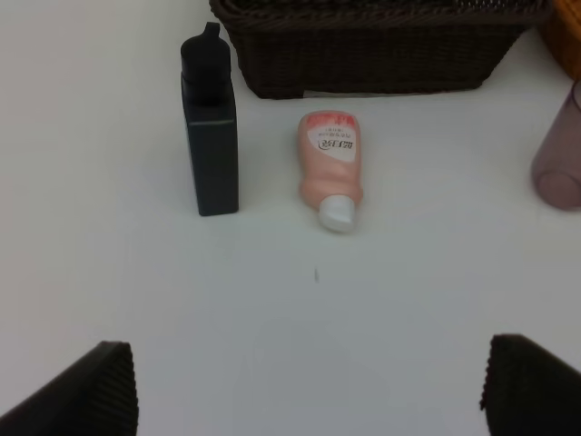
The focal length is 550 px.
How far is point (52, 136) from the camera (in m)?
0.484
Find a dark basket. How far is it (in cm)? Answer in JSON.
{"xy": [297, 45], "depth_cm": 47.1}
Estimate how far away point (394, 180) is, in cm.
48.4
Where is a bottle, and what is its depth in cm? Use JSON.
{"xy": [206, 82], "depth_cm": 36.0}
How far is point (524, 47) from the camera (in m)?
0.602
